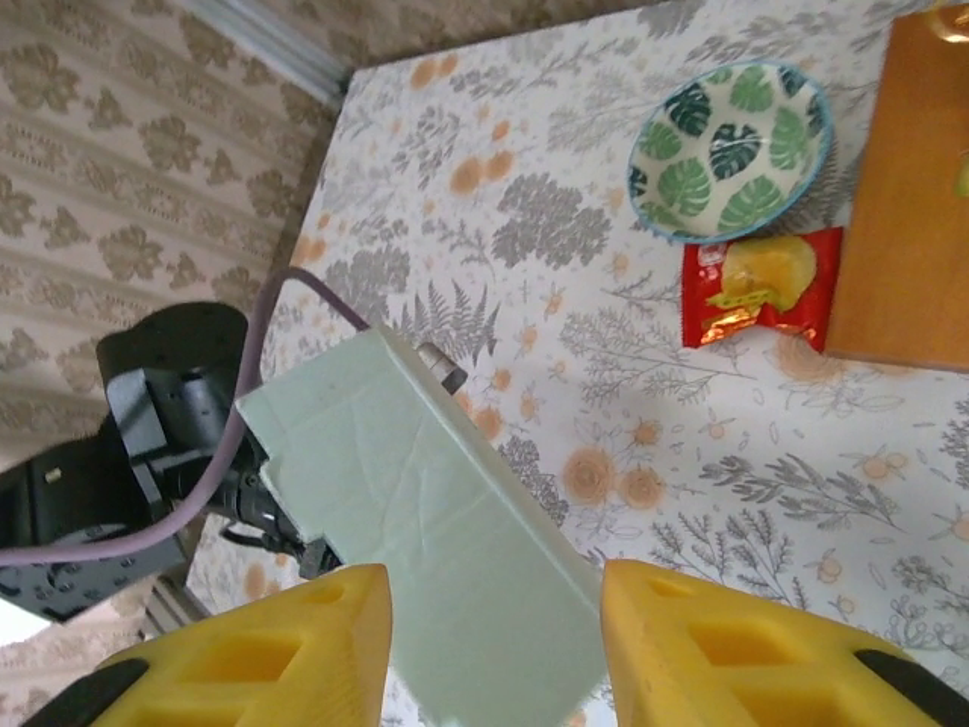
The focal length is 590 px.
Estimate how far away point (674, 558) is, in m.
0.382
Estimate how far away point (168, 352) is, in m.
0.277
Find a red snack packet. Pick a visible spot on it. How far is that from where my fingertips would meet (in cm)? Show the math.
Where the fingertips would meet: at (496, 588), depth ≈ 9.3 cm
Red snack packet: at (762, 280), depth ≈ 36.9 cm
Forward = object depth - fingertip depth = 36.9 - 9.3 = 27.6 cm
Right of the fingertips ≈ 17.0 cm
Down from the fingertips ≈ -8.7 cm
Straight-line distance = sqrt(forward^2 + right^2 + down^2) = sqrt(27.6^2 + 17.0^2 + (-8.7)^2) = 33.6 cm
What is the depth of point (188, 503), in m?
0.286
